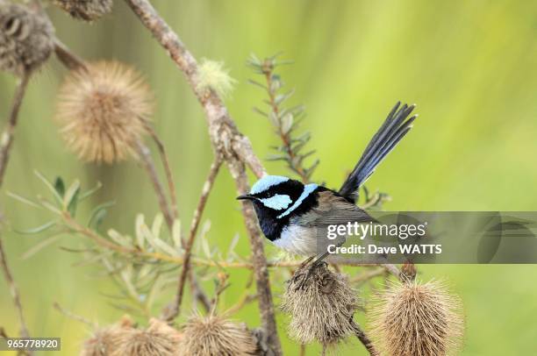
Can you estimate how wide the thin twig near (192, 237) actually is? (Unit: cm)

around 0.4 cm

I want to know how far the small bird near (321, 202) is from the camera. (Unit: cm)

around 48.9 cm

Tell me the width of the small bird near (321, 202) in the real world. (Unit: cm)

around 4.0 cm

